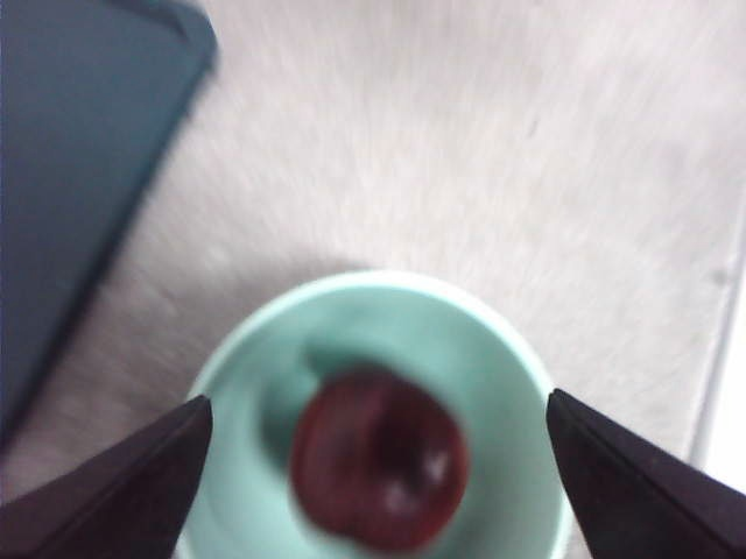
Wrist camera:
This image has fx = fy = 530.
**Question:** What is the remaining forward travel for the fingers to reach the plum?
**Answer:** 0.023 m

**Question:** Which way is the bowl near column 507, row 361 from the fingertips, left or right, and how far?
**Answer:** right: 0.040 m

**Question:** Are the gripper and the plum aligned to within 0.05 m?
**Answer:** yes

